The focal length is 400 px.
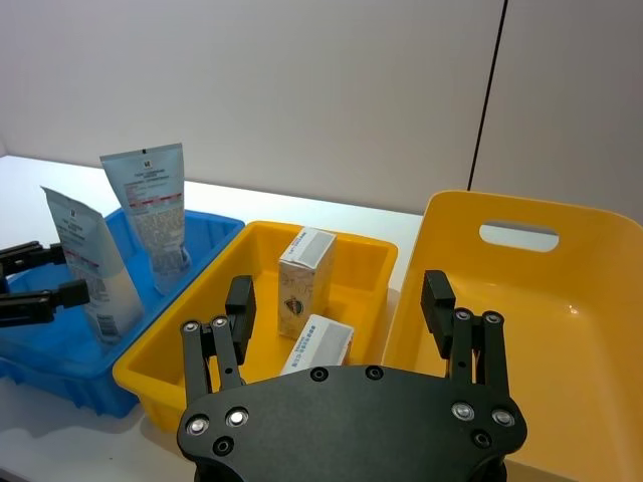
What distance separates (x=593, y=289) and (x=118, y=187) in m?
0.477

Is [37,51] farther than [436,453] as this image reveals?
Yes

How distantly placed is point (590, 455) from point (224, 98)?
0.592 meters

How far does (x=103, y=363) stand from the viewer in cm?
29.8

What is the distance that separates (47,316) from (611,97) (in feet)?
1.870

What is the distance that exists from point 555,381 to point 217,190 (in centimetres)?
54.9

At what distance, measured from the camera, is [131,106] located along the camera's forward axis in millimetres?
657

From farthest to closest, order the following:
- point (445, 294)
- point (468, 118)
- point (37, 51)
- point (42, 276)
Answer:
point (37, 51), point (468, 118), point (42, 276), point (445, 294)

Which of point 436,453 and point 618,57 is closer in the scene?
point 436,453

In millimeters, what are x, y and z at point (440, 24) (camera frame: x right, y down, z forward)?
(133, -243, 443)

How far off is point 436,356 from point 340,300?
119 millimetres

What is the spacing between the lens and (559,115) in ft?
1.486

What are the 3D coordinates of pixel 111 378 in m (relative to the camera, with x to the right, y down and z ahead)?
(-0.163, 0.107, 0.301)

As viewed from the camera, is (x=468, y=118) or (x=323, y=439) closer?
(x=323, y=439)

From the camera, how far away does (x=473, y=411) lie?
10.7cm

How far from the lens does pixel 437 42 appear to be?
0.453 m

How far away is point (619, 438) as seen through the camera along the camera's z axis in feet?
0.994

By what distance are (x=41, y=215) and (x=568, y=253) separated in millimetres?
735

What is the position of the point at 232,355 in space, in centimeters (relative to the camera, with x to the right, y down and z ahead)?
(-3.3, 4.3, 14.3)

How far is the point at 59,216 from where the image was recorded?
1.005 feet

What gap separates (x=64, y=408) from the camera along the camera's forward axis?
341mm

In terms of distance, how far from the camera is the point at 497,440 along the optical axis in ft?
0.327

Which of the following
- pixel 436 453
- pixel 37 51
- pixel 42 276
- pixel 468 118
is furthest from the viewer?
pixel 37 51
